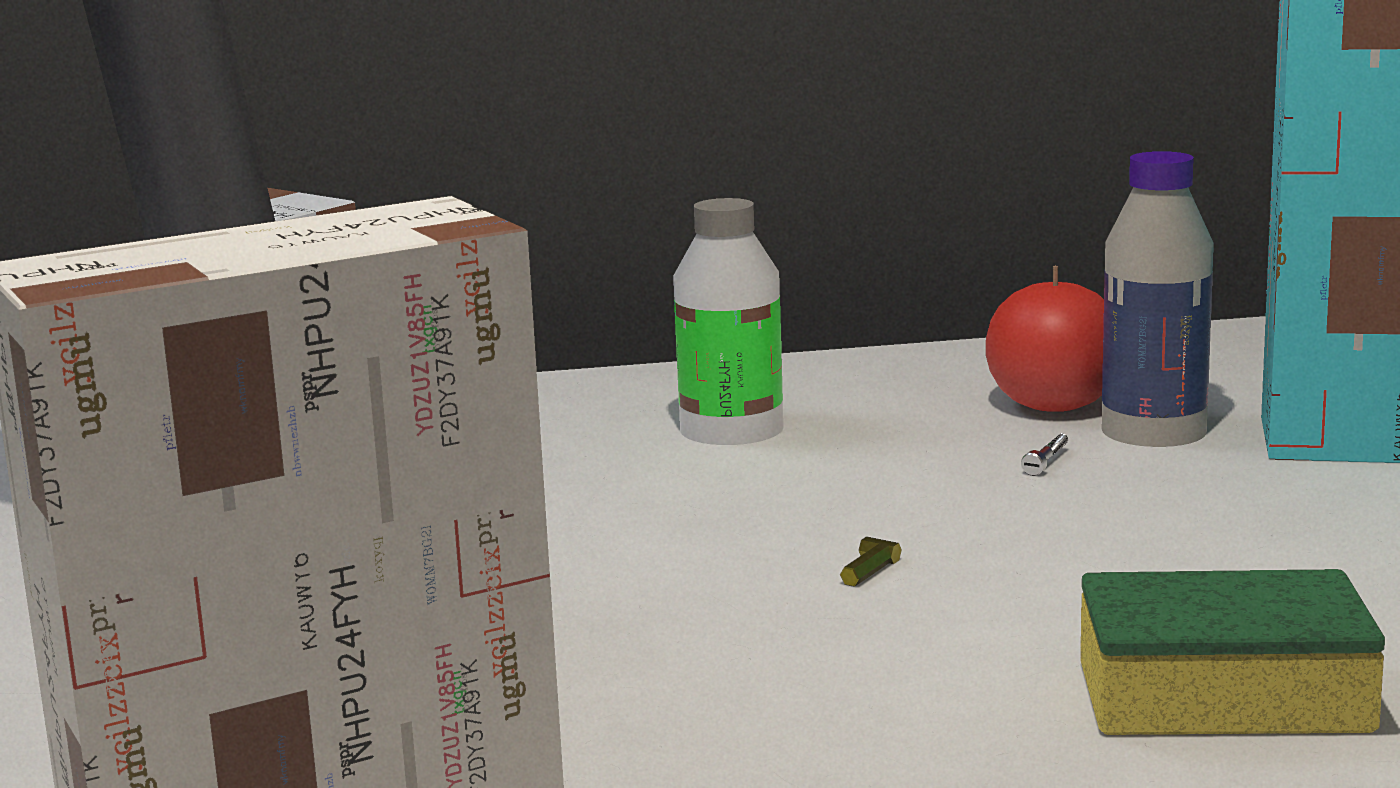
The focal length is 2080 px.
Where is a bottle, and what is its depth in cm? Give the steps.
Location: (1157, 309)
Opposite edges: (1153, 446), (1162, 151)
Size in the image = sqrt((1162 - 1153)**2 + (446 - 151)**2) = 295 px
True size ~ 14.4 cm
Depth = focal length * true size / size in the image = 2080 * 14.4 / 295 = 101.5 cm
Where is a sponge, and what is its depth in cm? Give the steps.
Location: (1230, 652)
Opposite edges: (1080, 653), (1382, 650)
Size in the image = sqrt((1382 - 1080)**2 + (653 - 650)**2) = 302 px
True size ~ 10.5 cm
Depth = focal length * true size / size in the image = 2080 * 10.5 / 302 = 72.3 cm
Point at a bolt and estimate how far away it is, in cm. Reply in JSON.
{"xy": [1040, 458], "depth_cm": 98.6}
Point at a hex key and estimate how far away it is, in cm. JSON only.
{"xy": [870, 560], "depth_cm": 87.8}
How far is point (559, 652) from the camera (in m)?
0.82
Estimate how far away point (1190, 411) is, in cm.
102.1
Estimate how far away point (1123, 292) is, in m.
1.01
